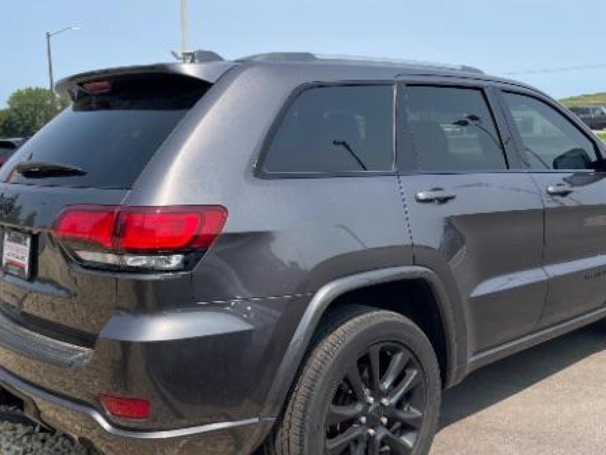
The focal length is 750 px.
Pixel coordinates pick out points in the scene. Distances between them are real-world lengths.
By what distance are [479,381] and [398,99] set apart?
1.95 meters

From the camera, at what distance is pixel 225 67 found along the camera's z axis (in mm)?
2886

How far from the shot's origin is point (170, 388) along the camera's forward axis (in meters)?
2.50

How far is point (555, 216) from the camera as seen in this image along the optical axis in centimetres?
391

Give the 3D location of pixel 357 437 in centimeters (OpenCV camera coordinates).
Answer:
(21, 81, 295)

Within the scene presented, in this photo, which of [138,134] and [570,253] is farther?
[570,253]

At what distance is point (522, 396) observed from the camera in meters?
4.20

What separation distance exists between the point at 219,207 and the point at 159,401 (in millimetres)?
664

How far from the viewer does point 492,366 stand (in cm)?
472

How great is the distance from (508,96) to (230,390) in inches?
90.2

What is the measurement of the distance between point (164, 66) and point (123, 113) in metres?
0.28

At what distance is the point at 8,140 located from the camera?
1804cm

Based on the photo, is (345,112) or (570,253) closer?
(345,112)

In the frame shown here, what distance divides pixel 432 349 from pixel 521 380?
4.97 ft

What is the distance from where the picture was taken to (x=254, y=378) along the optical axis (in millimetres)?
2612

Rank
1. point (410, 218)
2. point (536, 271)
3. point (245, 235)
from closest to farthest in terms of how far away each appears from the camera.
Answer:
1. point (245, 235)
2. point (410, 218)
3. point (536, 271)

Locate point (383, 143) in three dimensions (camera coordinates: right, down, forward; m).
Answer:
(0.35, -0.36, 3.21)

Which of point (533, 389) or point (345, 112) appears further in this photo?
point (533, 389)

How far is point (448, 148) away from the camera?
3.49 metres

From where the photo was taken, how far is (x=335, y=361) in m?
2.79

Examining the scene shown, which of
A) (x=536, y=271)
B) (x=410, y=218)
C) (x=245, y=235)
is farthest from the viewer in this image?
(x=536, y=271)

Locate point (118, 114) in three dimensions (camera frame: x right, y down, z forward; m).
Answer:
(-0.74, -0.46, 3.06)

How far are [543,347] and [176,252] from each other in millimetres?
3351
